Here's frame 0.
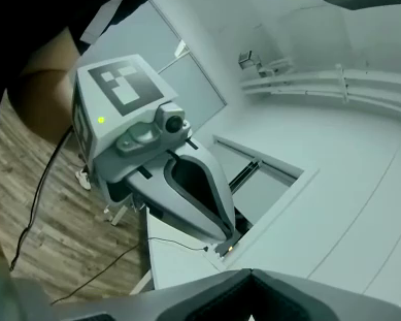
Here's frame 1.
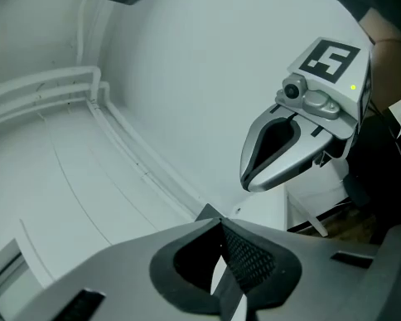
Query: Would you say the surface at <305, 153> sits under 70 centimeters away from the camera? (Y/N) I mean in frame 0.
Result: N
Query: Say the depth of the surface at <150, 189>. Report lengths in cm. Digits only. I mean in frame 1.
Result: 92.5
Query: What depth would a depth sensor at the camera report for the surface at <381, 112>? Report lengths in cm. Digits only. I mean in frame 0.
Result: 75.8
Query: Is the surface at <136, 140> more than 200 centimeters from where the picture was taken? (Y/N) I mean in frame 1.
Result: N
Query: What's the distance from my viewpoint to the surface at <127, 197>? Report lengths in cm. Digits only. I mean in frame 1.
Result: 83.3
